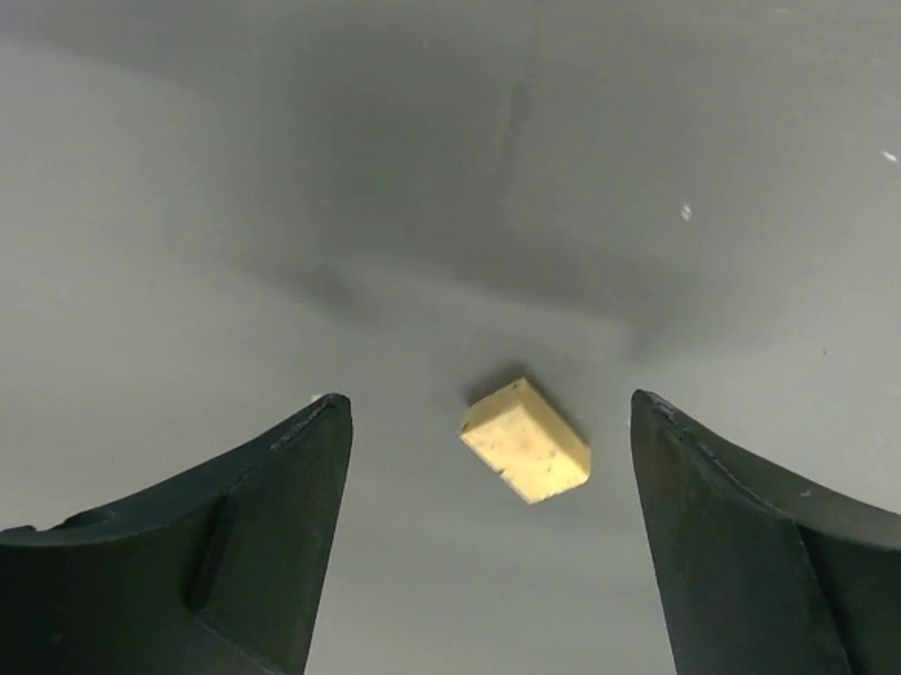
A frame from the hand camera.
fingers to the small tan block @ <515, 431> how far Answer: 1.6 centimetres
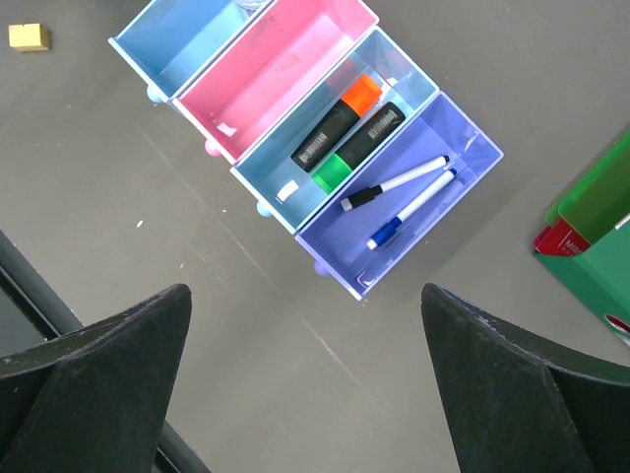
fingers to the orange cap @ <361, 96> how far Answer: 27.0 centimetres
